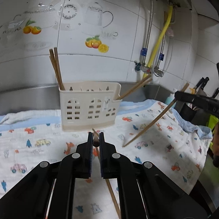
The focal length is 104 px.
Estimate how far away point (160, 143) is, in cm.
32.4
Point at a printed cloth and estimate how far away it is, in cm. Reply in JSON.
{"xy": [16, 151], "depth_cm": 21.4}
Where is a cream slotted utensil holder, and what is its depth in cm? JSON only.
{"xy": [88, 107], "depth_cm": 29.6}
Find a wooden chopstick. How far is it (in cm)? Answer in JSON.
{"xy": [96, 143], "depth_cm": 12.1}
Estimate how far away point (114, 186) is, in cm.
19.3
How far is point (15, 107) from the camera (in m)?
0.30
